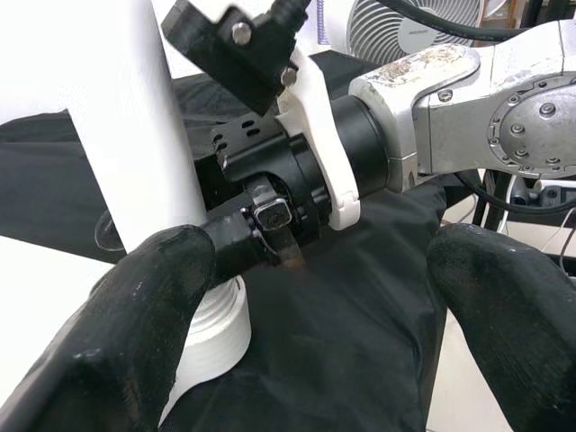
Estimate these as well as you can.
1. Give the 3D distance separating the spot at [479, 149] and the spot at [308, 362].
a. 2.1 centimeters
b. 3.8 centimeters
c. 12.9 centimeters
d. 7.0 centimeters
c
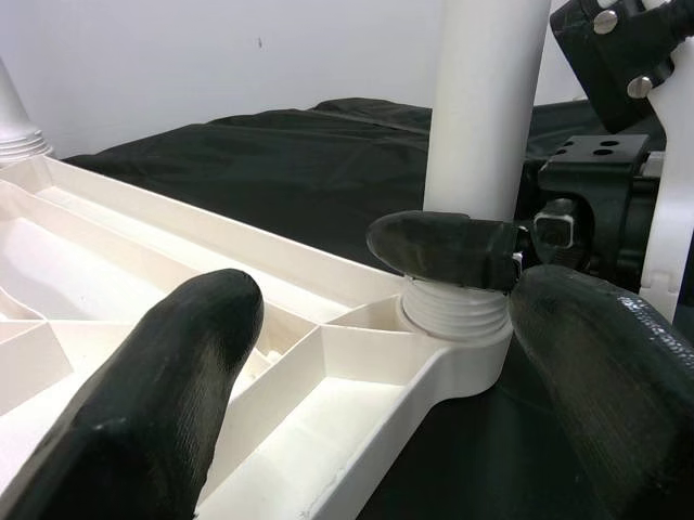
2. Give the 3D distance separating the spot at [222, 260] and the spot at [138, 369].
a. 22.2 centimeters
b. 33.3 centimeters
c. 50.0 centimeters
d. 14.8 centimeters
a
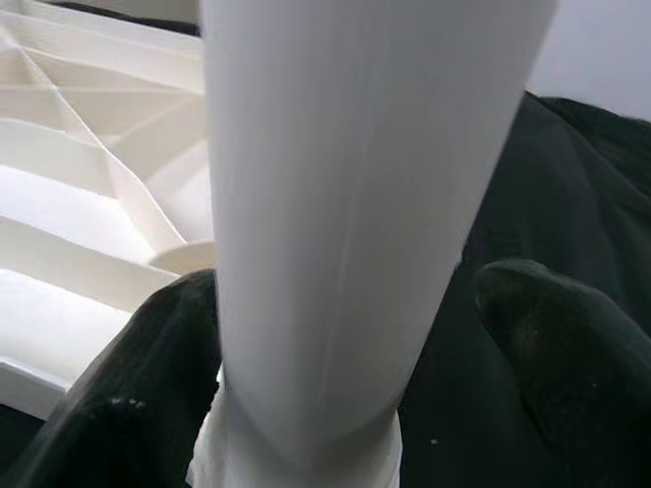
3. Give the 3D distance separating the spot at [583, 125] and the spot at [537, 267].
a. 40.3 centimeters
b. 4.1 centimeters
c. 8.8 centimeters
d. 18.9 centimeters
a
